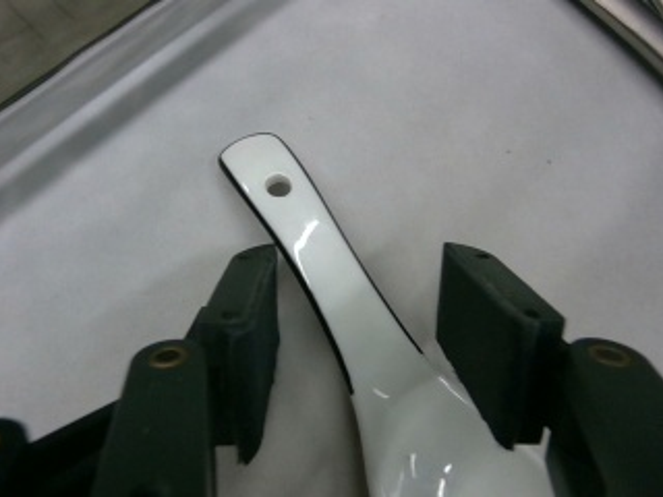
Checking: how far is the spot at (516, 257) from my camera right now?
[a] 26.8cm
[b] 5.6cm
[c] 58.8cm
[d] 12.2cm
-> d
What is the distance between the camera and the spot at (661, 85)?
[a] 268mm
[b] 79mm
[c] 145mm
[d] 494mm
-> c
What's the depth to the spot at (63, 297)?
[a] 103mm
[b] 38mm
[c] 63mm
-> a
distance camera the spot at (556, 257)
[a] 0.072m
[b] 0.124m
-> b
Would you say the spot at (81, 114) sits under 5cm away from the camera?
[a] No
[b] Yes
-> a
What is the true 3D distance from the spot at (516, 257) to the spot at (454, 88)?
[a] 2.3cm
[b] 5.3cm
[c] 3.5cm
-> b
